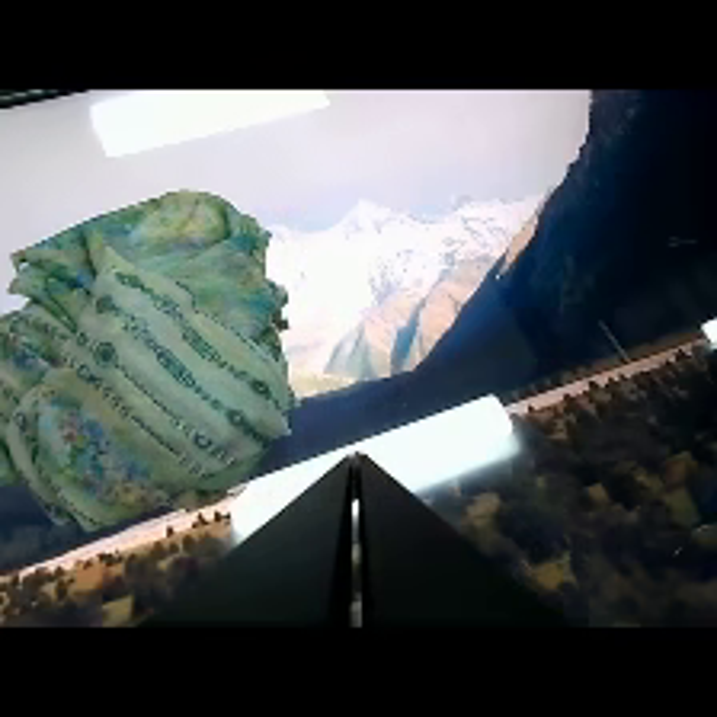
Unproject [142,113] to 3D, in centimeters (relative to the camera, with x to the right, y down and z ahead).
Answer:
(-22.0, -29.3, 87.7)

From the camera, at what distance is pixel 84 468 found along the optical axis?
0.603 m

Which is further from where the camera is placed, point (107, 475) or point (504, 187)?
point (504, 187)

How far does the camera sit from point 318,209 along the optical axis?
2.665 ft

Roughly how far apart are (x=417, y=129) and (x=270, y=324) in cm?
32.1

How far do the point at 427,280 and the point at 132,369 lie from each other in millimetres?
315

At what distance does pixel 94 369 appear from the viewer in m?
0.606

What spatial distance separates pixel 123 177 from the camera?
82.2cm

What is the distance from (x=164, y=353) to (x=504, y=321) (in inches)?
13.00

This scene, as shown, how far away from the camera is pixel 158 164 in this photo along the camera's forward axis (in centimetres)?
83.4

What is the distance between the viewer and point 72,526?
614 millimetres

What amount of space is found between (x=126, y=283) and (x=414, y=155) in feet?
1.244

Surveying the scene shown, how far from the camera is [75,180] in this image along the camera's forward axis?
0.817 metres

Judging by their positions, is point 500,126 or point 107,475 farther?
point 500,126

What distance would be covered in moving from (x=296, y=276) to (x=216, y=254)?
0.082 m

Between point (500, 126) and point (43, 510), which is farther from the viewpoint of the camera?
point (500, 126)

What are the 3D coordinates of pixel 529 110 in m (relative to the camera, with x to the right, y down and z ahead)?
(0.228, -0.305, 0.901)

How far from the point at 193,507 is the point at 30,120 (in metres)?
0.511

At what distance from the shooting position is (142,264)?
744mm

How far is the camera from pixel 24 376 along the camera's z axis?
25.65 inches

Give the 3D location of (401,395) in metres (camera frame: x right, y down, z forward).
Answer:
(0.061, 0.023, 0.704)
